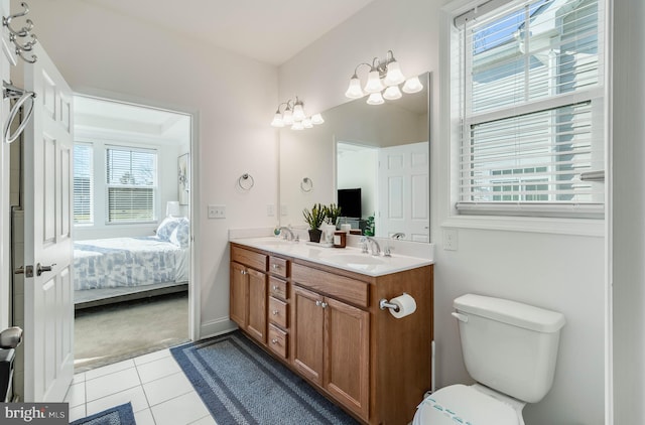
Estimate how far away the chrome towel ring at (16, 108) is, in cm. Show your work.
Opposite edges: (8, 82), (8, 144)
Real size ~ 22.7 cm
Apparent size = 144 - 82 = 62 px
Focal length ~ 310 px
Depth = focal length * real size / apparent size = 310 * 22.7 / 62 = 113.5 cm
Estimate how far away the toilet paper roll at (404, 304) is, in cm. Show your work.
Opposite edges: (389, 311), (415, 299)
Real size ~ 13.6 cm
Apparent size = sqrt((415 - 389)**2 + (311 - 299)**2) = 29 px
Depth = focal length * real size / apparent size = 310 * 13.6 / 29 = 145.4 cm
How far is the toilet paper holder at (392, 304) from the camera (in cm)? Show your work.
Opposite edges: (379, 304), (410, 304)
Real size ~ 15.3 cm
Apparent size = 410 - 379 = 31 px
Depth = focal length * real size / apparent size = 310 * 15.3 / 31 = 153.0 cm
